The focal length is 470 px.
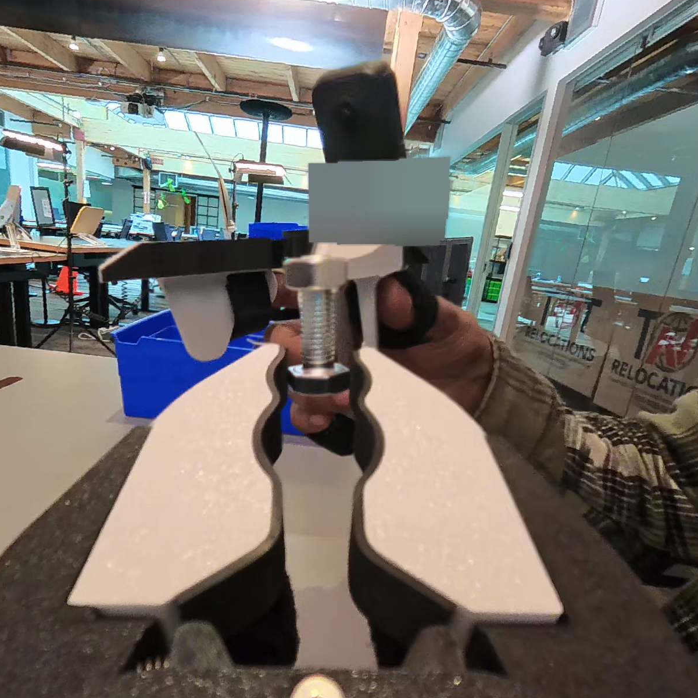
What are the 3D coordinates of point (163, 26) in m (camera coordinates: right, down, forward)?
(-1.536, -2.611, 4.012)

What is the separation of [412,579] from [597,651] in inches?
0.94

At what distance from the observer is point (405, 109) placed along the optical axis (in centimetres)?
414.3

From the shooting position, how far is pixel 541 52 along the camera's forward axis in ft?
13.424

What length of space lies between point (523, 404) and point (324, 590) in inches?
7.12

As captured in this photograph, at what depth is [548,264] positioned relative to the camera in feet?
13.700

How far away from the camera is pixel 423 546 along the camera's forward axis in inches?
2.76

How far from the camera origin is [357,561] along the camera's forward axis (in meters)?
0.071

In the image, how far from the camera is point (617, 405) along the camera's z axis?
10.126 ft

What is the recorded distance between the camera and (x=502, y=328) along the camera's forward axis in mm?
4428

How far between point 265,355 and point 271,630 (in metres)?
0.221

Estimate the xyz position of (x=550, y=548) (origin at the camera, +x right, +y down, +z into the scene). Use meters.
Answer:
(0.031, 0.031, 0.071)

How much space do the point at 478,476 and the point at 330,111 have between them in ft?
0.765

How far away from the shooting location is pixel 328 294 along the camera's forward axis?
0.129 metres

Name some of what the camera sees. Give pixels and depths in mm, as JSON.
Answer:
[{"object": "shiny threaded steel bolt", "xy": [316, 318], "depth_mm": 129}, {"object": "small silver hex nut", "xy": [316, 378], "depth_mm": 127}]
